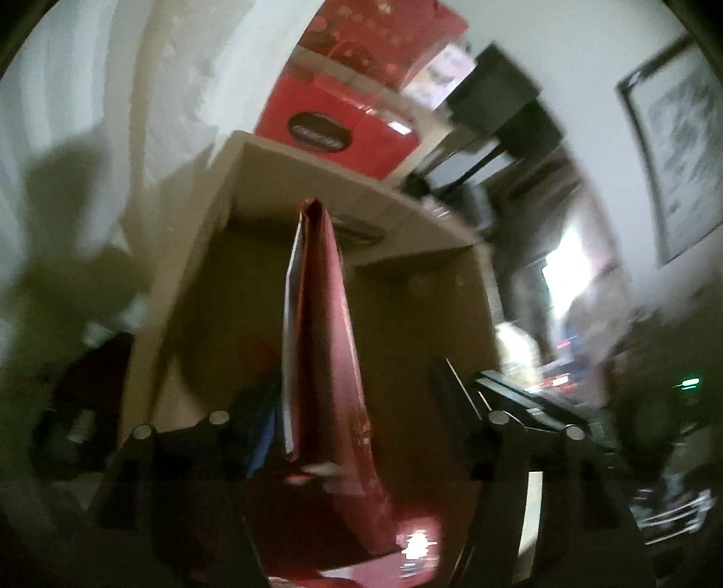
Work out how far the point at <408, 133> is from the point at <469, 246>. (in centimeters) 27.9 centimeters.
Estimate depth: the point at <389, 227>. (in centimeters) 20.2 centimeters.
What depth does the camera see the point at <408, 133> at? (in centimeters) 39.3 centimeters.
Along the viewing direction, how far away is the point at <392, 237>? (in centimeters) 21.3 centimeters.
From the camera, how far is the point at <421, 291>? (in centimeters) 28.0 centimeters.
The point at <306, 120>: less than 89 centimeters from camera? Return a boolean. True
